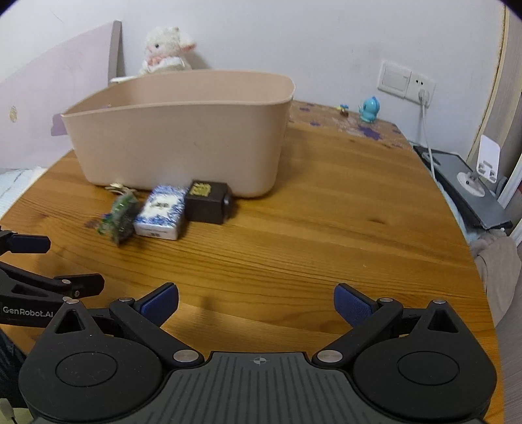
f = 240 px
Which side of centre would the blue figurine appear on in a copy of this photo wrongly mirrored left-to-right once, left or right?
Left.
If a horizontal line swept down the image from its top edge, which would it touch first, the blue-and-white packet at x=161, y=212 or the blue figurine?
The blue figurine.
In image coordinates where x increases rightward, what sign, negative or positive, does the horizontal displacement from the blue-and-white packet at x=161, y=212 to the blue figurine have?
Positive.
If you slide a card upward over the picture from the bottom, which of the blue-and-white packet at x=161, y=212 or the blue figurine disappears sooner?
The blue-and-white packet.
